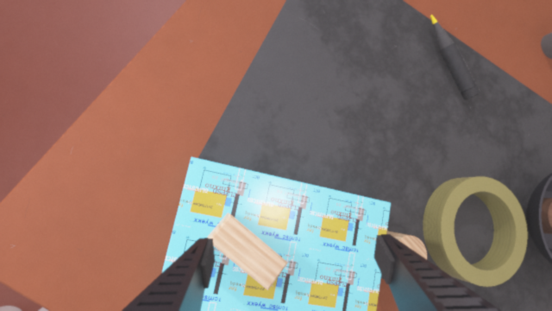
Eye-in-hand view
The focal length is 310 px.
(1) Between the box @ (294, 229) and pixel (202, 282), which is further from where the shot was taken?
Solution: The box @ (294, 229).
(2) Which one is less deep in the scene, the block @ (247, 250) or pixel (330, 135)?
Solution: The block @ (247, 250).
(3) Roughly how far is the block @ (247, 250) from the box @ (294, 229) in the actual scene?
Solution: 1.9 in.
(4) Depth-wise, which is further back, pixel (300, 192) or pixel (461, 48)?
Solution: Pixel (461, 48).
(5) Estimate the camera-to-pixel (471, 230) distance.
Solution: 12.9 in.
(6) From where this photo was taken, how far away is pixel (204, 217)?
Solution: 9.2 in.
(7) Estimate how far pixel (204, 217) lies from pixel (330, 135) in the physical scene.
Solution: 5.6 in.
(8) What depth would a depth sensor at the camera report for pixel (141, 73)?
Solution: 10.4 in.
